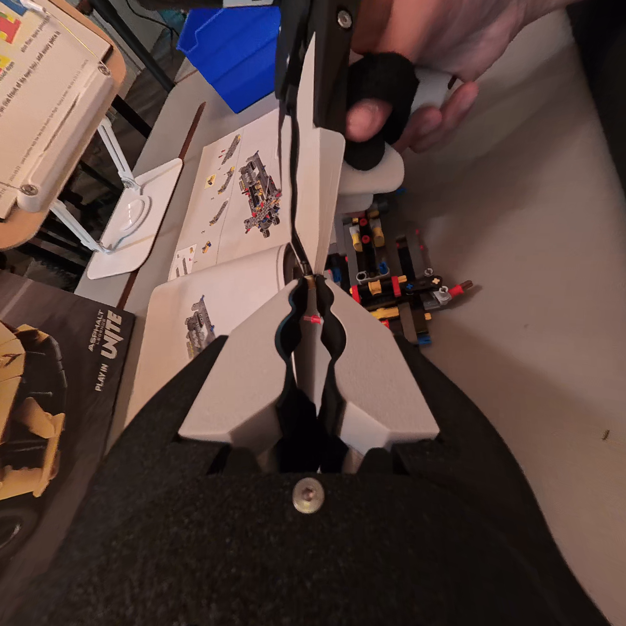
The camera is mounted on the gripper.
**Question:** Estimate the camera's range to the open instruction booklet at column 237, row 210. Give it in millimeters.
**Answer:** ~326mm

**Question:** camera to the blue bin at column 237, row 57 distance pls
Give it in millimeters.
**Answer:** ~359mm

**Question:** For the log: distance between the blue bin at column 237, row 57 and the white document stand at column 135, row 216 (millimeters)?
**Answer:** ~278mm

**Question:** What is the depth value of the dark Lego chassis at column 389, row 288 (millimeters)?
**Answer:** ~183mm

**Question:** How far from the camera would you say the white document stand at column 135, row 216 is (millimeters)?
**Answer:** ~433mm

**Question:** Along the viewing direction, how far away is the small black connector at column 304, row 262 (millimeters)?
**Answer:** ~145mm

**Question:** how far apart the dark Lego chassis at column 389, row 288 and the open instruction booklet at column 237, row 210
Give it in millimeters.
**Answer:** ~233mm

**Question:** From the camera's point of view, is the spot at column 125, row 363 or the spot at column 564, row 55 farther away?
**Answer:** The spot at column 125, row 363

